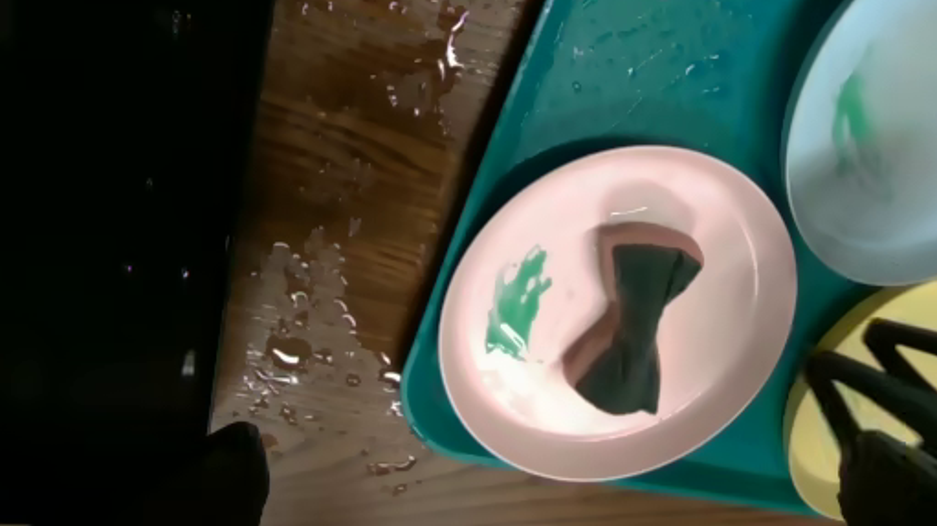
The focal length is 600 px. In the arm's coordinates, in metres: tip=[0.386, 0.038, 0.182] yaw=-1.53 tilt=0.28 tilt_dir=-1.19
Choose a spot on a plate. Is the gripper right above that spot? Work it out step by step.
Plate: at (527, 272)
Spot straight below the gripper: (444, 174)
Gap right in the picture ≈ 0.037 m
Gap up in the picture ≈ -0.050 m
Picture right, in the arm's axes = (cos(yaw), sin(yaw)) = (cos(-1.53), sin(-1.53)) = (0.041, -0.999)
Picture up, in the arm's axes = (-sin(yaw), cos(yaw)) = (0.999, 0.041)
Move = gap right · picture right + gap up · picture up = 0.037 · (0.041, -0.999) + (-0.050) · (0.999, 0.041) = (-0.048, -0.039) m
Target = tip + move = (0.386, 0.038) + (-0.048, -0.039) = (0.338, -0.001) m
Distance to move = √((-0.048)² + (-0.039)²) = 0.062 m
Lined up (within 0.02 m)? 0.062 ≥ 0.02, so no
